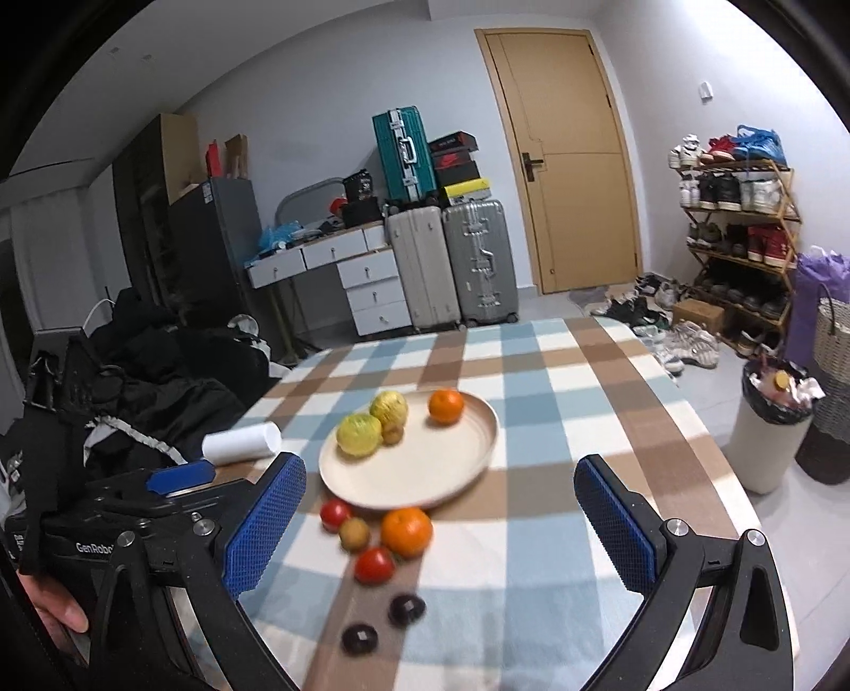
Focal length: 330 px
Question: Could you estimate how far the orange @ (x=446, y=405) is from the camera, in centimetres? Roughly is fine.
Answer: 39 cm

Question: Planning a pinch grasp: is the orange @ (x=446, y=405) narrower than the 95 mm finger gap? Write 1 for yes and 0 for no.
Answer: 1

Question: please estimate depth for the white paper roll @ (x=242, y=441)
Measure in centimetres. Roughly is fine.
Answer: 39 cm

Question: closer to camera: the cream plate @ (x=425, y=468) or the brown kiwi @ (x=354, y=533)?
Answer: the brown kiwi

